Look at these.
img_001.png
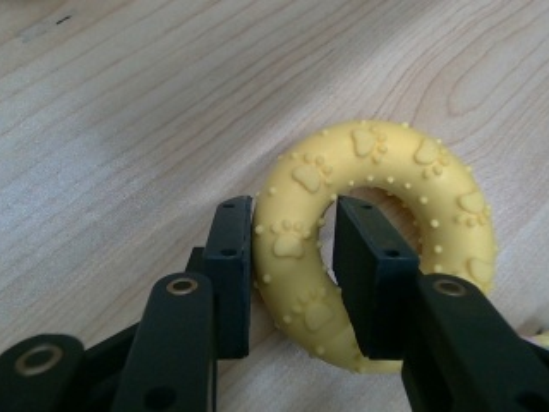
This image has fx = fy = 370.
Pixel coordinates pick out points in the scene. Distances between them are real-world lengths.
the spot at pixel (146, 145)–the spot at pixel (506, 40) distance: 0.140 m
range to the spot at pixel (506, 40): 0.146 m
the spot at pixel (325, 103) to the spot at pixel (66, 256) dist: 0.096 m
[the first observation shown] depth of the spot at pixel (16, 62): 0.113 m
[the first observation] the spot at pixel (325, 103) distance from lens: 0.129 m
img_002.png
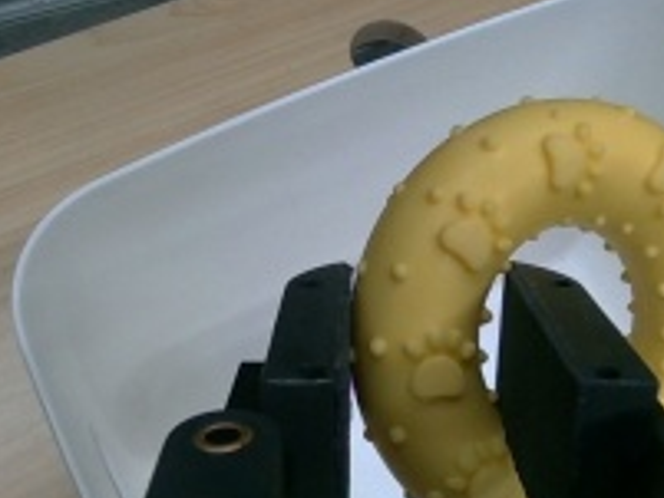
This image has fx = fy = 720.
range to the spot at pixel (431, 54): 0.236 m
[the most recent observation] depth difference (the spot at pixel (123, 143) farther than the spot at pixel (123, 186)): 0.170 m
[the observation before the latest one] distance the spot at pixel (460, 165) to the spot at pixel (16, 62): 0.133 m
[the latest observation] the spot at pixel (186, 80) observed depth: 0.393 m
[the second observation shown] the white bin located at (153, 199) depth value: 0.217 m
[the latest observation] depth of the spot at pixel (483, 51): 0.252 m
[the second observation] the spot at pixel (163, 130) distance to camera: 0.378 m
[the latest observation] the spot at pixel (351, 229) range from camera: 0.325 m
